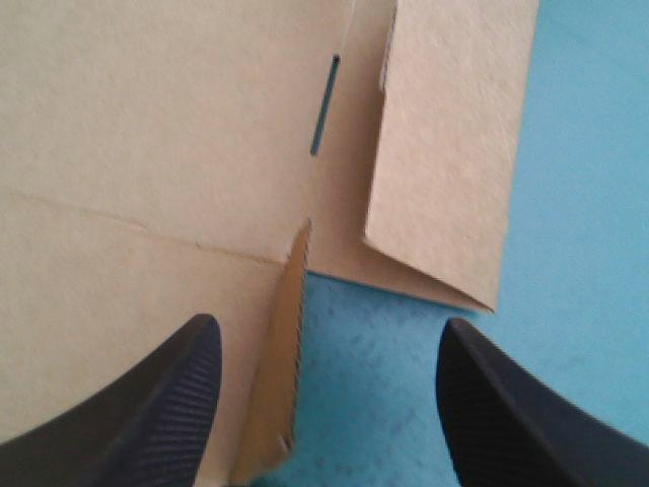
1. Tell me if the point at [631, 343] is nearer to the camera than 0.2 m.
No.
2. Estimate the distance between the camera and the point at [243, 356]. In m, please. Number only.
0.243
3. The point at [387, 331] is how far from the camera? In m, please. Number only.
0.248
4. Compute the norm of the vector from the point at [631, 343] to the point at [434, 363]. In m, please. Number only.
0.099
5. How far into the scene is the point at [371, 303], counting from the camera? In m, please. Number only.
0.251
